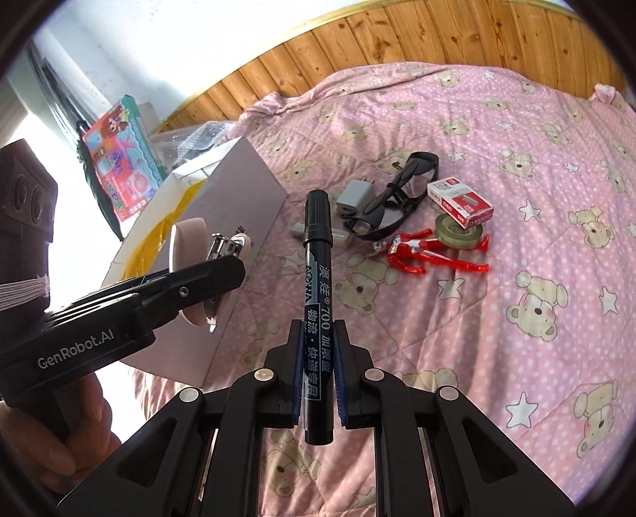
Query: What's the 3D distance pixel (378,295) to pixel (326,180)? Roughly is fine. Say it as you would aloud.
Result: Two hundred five millimetres
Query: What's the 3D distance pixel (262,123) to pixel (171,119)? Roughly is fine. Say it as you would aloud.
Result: Five hundred eighty-six millimetres
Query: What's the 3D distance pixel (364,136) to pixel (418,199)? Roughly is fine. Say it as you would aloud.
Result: One hundred ninety-three millimetres
